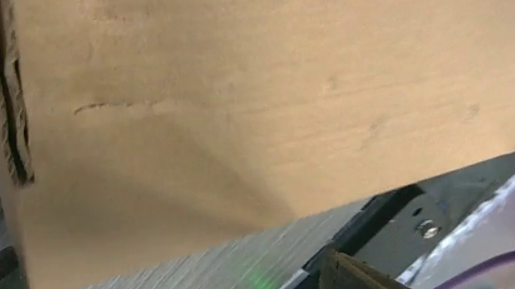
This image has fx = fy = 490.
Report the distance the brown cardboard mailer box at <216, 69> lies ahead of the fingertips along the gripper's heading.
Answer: 0.006 m
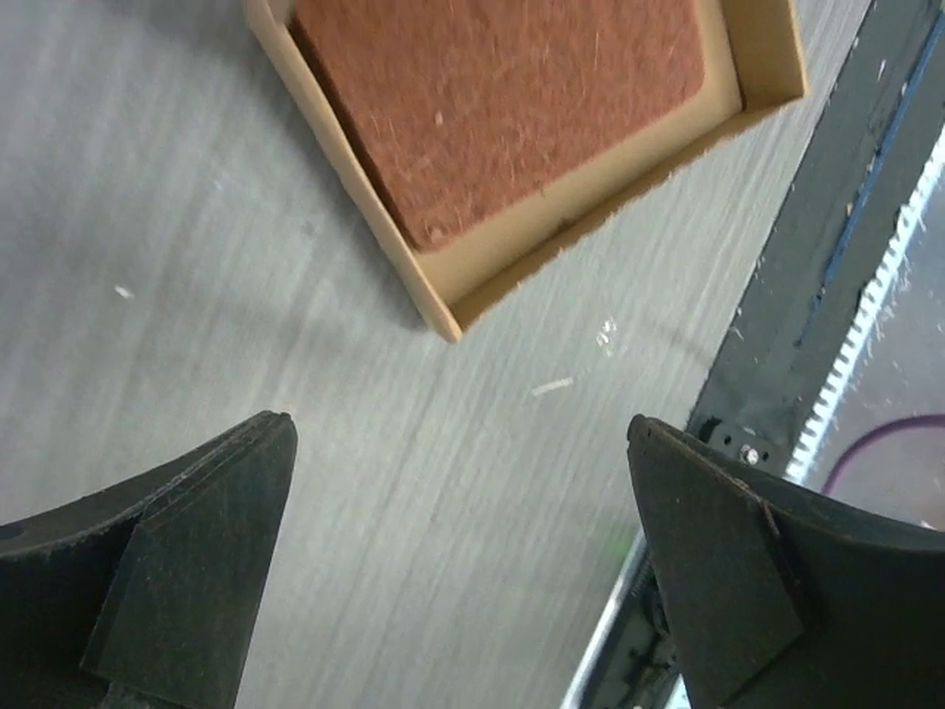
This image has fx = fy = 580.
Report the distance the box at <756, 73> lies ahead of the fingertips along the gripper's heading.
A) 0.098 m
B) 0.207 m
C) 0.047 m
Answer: B
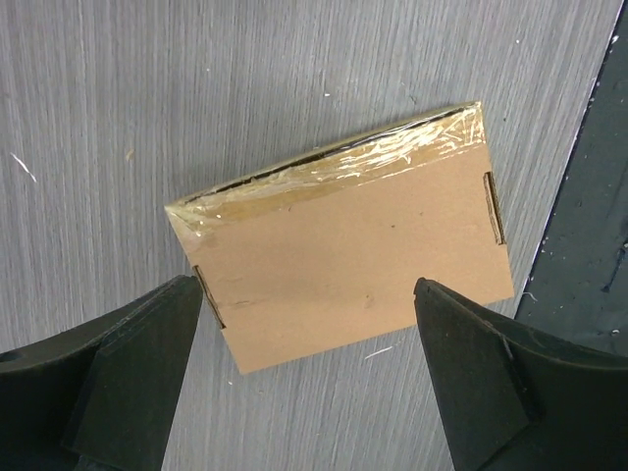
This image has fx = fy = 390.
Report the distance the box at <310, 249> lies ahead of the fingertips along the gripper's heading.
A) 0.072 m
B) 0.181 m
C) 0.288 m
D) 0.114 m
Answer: A
